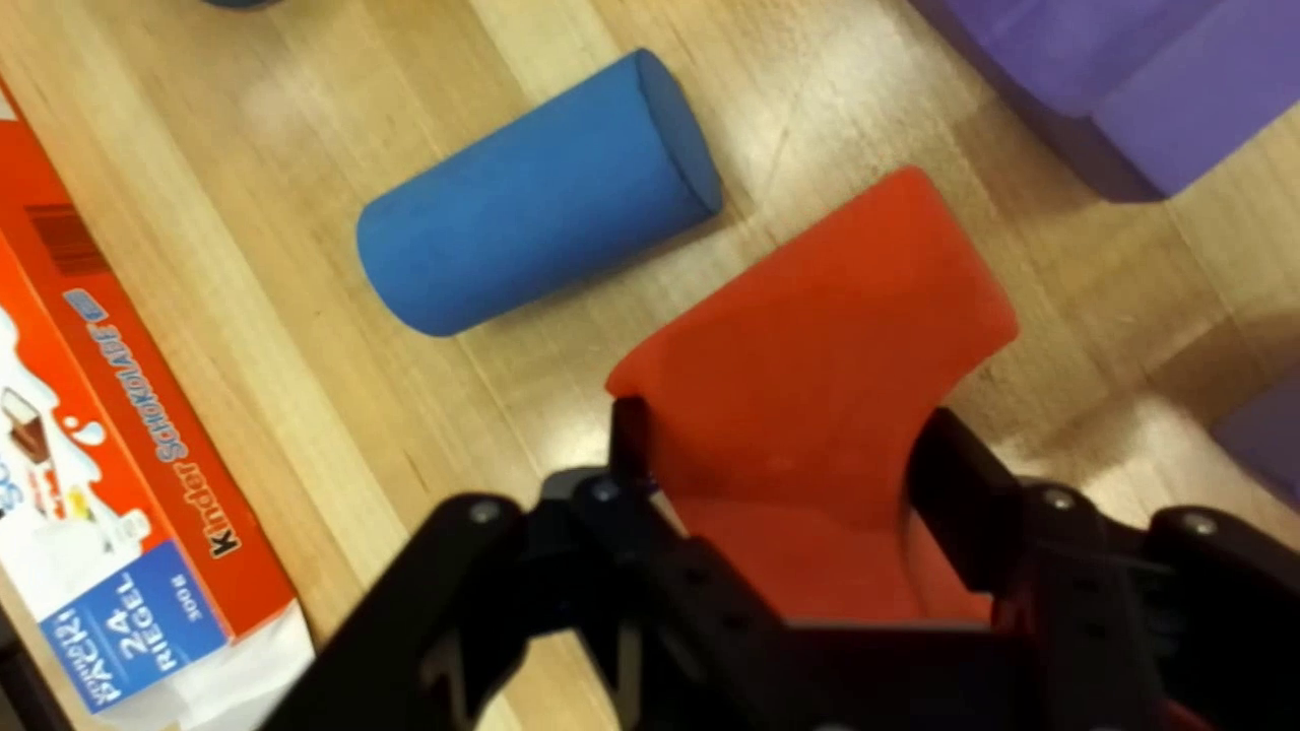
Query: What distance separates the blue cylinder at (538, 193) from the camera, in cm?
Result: 15.4 cm
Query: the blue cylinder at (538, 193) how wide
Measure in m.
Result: 0.038 m
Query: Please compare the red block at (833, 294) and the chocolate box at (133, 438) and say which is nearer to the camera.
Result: The red block
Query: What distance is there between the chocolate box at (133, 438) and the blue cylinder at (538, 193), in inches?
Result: 6.1 in
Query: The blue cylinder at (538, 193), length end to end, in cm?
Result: 8.2 cm
